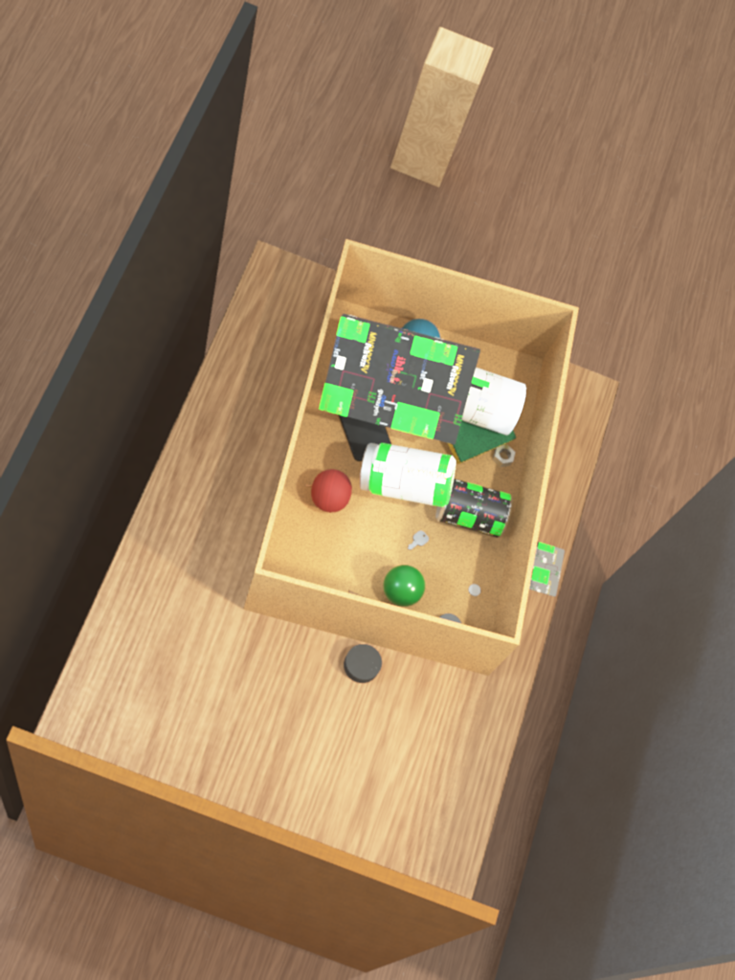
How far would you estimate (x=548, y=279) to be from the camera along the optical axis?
345.6cm

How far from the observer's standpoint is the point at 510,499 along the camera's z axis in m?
2.17

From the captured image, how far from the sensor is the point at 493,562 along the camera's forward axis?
219.6 cm

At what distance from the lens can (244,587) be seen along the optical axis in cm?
210.4

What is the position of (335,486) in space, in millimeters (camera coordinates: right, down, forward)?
(-51, -5, 2121)

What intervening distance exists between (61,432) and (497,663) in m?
0.77

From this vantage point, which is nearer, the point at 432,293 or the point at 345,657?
the point at 345,657

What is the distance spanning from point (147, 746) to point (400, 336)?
72.8 centimetres

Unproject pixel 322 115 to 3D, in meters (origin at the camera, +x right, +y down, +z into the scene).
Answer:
(-0.119, -0.984, 3.530)

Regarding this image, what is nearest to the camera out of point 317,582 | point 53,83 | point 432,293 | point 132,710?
point 132,710

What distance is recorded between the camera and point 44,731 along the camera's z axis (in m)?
1.96

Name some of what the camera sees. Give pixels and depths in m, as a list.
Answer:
- jar [408,474]: 2.081 m
- can [477,508]: 2.150 m

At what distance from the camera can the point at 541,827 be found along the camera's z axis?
2.85 metres

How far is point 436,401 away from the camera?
6.915ft

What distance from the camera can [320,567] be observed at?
213.6 centimetres

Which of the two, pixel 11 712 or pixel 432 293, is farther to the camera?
pixel 432 293

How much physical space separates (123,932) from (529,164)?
218.3 centimetres

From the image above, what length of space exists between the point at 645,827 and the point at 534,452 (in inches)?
25.13
